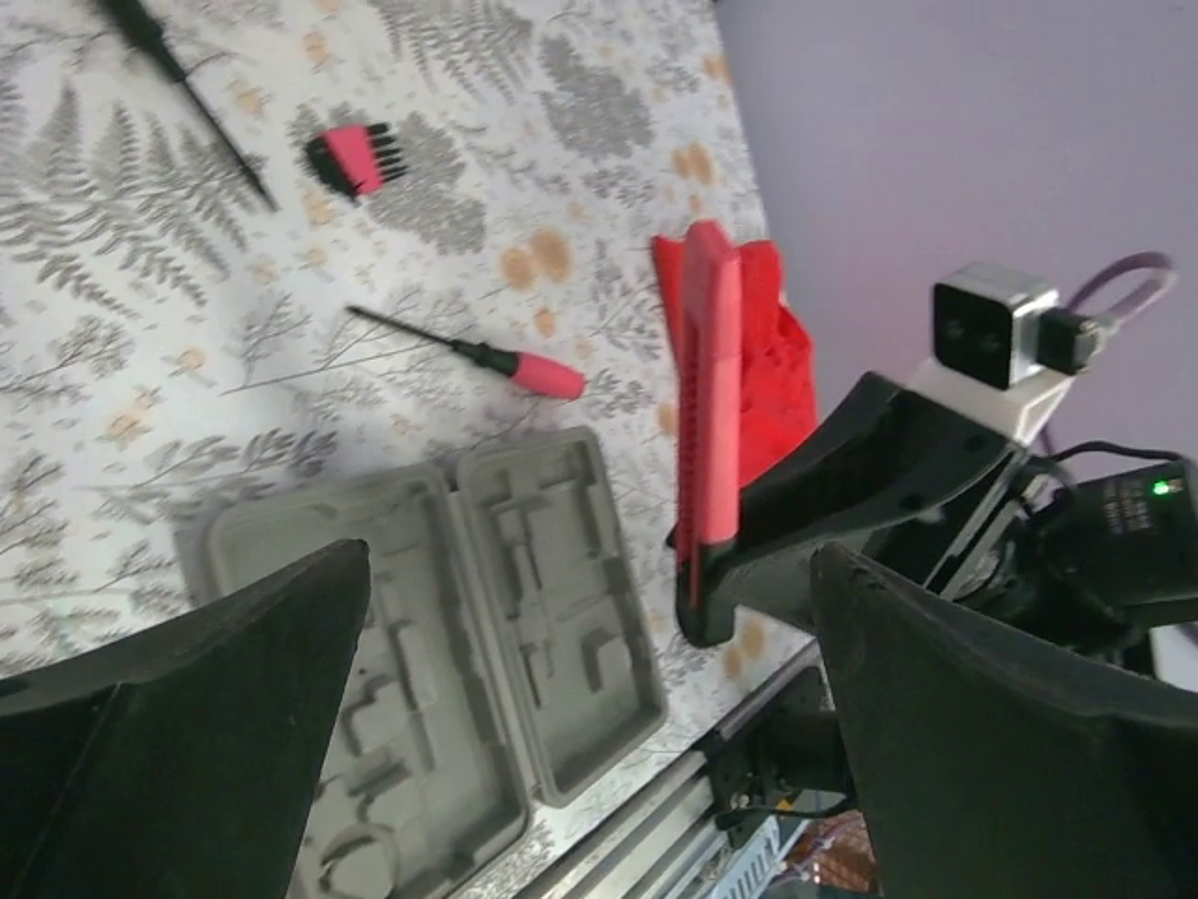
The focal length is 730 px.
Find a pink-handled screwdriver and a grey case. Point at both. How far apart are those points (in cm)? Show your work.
Pink-handled screwdriver: pixel (543, 375), depth: about 45.6 cm
Grey case: pixel (506, 682), depth: about 38.5 cm
Gap in the image plane: about 17.1 cm
Depth gap = 45.6 - 38.5 = 7.1 cm
Total distance = sqrt(gap in the image plane^2 + depth gap^2) = sqrt(17.1^2 + 7.1^2) = 18.5 cm
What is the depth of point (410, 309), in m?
0.411
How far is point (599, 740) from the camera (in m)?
0.446
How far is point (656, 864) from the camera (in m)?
0.479
